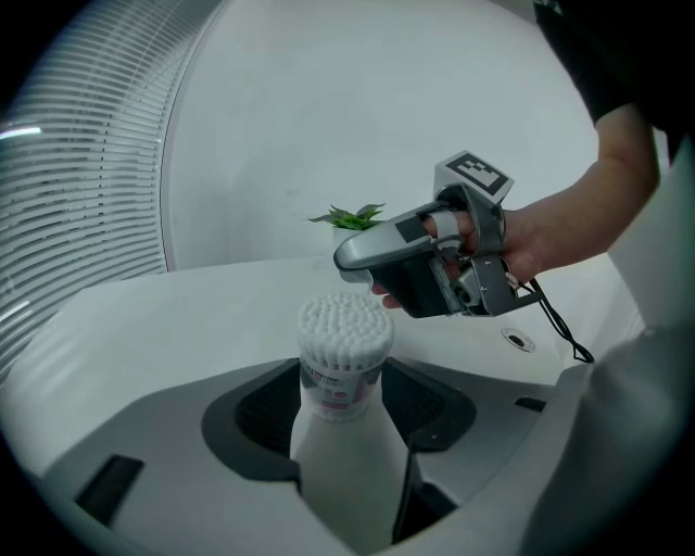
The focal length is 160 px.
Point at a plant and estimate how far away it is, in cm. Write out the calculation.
Position in the image: (361, 220)
Edges: (309, 219), (373, 217)
Span in pixels = √((373 − 309)² + (219 − 217)²) = 64 px
Actual span ≈ 15.4 cm
Depth = focal length × actual span / span in pixels = 160 × 15.4 / 64 = 38.5 cm
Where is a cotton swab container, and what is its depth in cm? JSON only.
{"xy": [353, 354], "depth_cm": 6.9}
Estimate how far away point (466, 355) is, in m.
0.178
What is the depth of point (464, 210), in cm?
11.9
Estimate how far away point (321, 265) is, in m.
0.429
